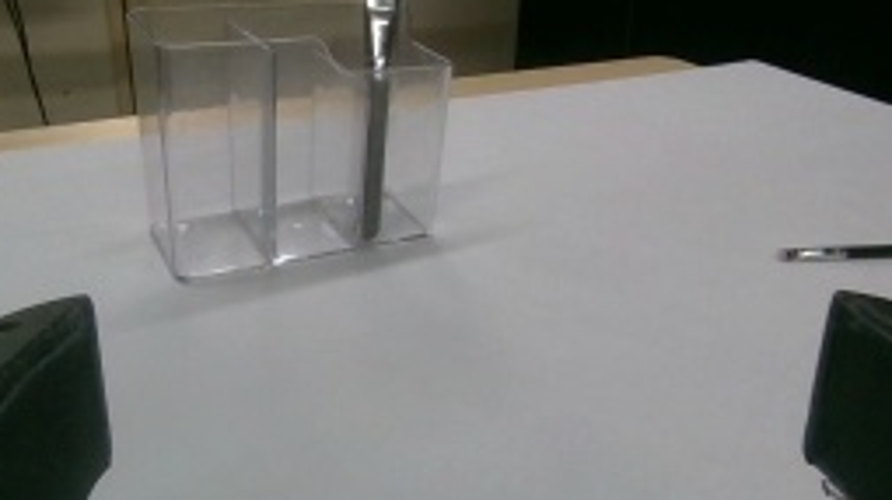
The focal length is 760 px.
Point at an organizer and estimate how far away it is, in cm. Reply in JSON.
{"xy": [253, 78], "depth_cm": 29.0}
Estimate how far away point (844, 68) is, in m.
1.129
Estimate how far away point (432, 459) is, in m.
0.244
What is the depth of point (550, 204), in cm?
41.6
